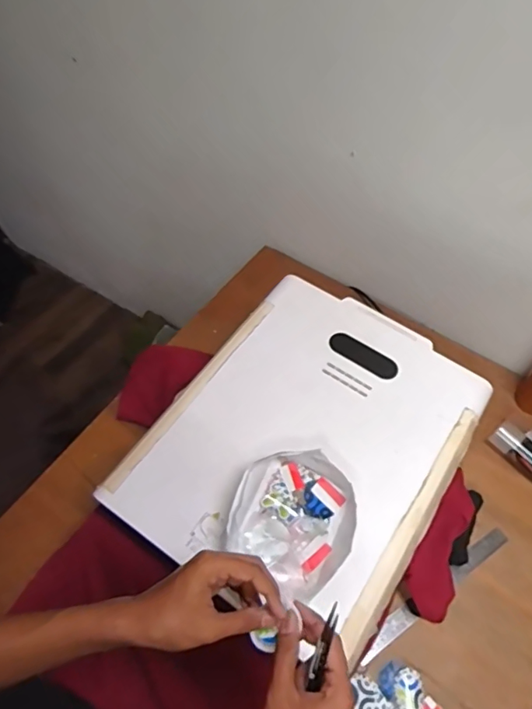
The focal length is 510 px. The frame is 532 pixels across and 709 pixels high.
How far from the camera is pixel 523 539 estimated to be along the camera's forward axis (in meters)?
0.868

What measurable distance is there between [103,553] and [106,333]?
4.347ft

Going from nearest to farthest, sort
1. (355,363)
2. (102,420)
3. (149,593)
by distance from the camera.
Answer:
1. (149,593)
2. (355,363)
3. (102,420)

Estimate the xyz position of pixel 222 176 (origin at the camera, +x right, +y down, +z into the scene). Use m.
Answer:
(-0.138, -0.568, 1.617)

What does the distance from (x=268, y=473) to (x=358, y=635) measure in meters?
0.229

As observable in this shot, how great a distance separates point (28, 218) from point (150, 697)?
1715 millimetres

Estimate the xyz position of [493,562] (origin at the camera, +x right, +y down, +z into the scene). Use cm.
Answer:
(38.1, 34.9, 84.8)

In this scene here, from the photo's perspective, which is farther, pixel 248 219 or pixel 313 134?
pixel 248 219

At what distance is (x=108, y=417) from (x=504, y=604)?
0.743 metres

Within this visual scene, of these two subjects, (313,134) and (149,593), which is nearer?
(149,593)

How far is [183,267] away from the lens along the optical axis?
6.520 ft

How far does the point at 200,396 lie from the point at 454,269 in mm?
609

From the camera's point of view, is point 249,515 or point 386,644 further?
point 386,644

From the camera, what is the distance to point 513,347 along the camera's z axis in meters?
1.032

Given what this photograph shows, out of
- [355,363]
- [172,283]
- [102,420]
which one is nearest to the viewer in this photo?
[355,363]

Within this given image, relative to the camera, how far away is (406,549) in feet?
2.255

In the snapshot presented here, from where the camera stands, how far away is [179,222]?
1779 millimetres

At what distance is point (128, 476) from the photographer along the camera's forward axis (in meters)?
0.720

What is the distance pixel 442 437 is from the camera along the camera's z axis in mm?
765

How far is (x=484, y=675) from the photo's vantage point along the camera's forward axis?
0.757m

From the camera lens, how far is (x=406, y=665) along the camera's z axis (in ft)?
2.497

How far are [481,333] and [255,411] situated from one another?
0.569 metres

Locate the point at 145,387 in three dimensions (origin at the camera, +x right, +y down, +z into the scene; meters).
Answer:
(-0.224, 0.062, 0.944)
